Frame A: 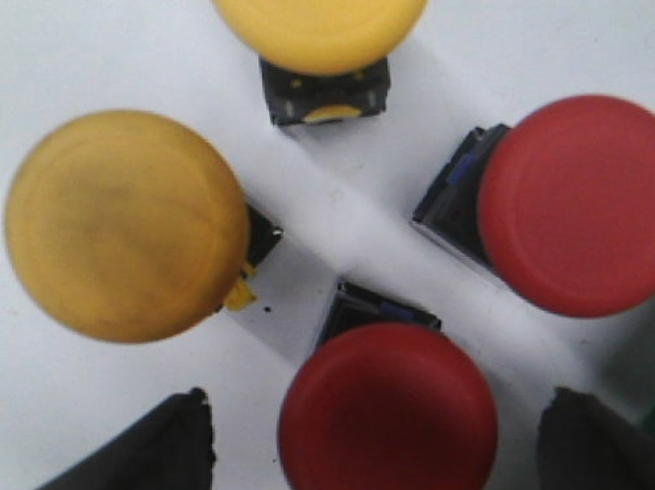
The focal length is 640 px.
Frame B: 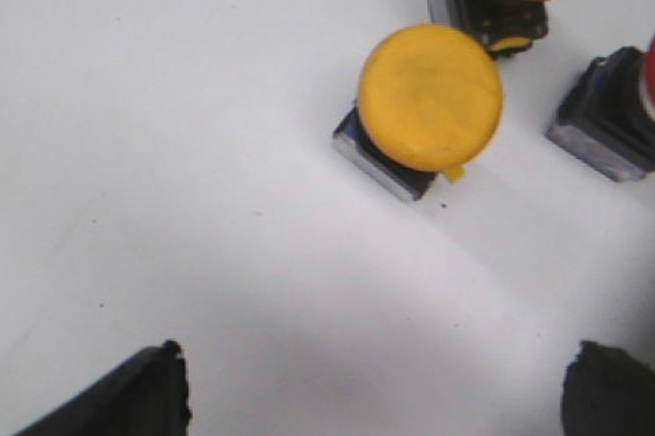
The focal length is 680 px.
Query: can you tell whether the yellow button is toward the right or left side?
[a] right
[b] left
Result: [a] right
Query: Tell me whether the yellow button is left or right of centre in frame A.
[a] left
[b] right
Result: [a] left
